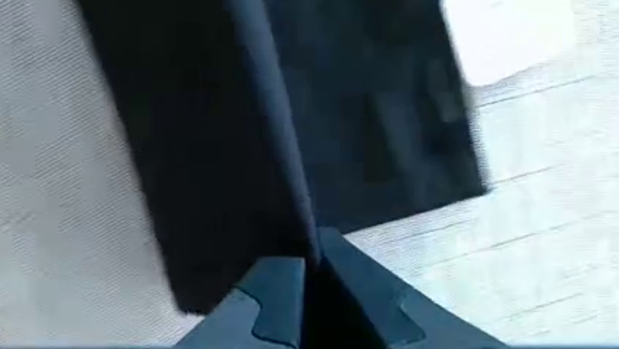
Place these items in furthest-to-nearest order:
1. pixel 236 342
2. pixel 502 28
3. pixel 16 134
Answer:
pixel 502 28, pixel 16 134, pixel 236 342

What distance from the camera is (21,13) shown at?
146 millimetres

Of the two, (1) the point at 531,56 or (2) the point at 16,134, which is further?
(1) the point at 531,56

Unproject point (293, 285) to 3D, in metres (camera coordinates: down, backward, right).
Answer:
(0.017, -0.075, -0.003)

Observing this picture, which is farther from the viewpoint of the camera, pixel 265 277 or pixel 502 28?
pixel 502 28

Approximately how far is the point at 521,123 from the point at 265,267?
14.5 centimetres

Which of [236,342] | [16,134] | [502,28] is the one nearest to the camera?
[236,342]

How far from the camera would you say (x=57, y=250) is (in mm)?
159

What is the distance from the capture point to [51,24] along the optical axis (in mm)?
147

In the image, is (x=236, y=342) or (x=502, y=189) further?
(x=502, y=189)

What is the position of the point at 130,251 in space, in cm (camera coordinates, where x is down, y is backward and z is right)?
(2.7, -16.4, -6.4)

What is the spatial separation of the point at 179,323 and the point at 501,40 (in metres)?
0.160

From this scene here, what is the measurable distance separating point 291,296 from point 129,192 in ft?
0.359

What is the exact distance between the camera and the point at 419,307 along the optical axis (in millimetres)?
70

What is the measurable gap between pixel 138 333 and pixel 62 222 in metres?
0.049

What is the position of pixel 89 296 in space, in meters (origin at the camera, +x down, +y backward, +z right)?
(0.044, -0.163, -0.079)

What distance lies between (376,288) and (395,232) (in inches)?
3.82

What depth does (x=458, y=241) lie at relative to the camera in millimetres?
191

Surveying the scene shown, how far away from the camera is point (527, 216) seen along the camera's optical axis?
0.644 feet

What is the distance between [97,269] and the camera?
16.3 centimetres

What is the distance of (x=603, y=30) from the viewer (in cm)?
19.3

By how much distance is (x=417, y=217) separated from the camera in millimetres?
170

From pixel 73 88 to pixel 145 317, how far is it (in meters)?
0.084
